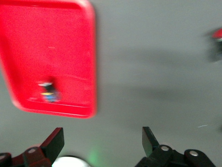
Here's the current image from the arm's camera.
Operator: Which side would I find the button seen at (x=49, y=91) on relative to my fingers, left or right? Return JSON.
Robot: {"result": "left"}
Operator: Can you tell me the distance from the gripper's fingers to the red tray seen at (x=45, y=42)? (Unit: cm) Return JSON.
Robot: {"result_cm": 31.5}
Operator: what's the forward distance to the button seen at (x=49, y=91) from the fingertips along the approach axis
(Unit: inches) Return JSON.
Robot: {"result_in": 9.4}
